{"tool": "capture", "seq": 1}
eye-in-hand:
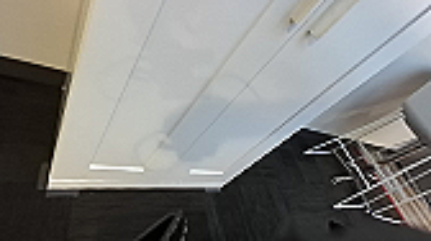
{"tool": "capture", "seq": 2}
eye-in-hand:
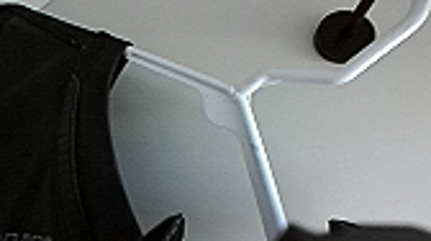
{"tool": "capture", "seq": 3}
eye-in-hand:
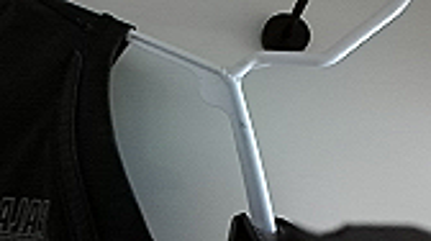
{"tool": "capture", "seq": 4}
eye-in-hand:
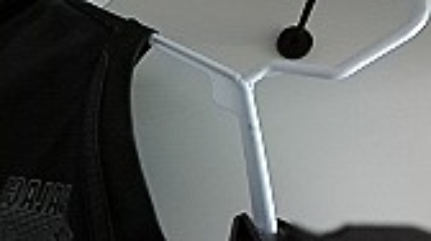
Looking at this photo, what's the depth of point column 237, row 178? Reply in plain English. Somewhere near 11.3 in.
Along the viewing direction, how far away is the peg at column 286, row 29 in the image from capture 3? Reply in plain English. Around 8.8 in.
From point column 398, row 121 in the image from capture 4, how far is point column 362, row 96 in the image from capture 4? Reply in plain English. ~2.0 in
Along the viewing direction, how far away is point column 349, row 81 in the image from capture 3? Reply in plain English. 8.8 in from the camera.
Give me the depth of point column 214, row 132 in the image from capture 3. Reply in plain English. Maybe 8.5 in.
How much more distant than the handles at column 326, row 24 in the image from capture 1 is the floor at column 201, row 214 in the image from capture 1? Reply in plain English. Around 24.7 in deeper.
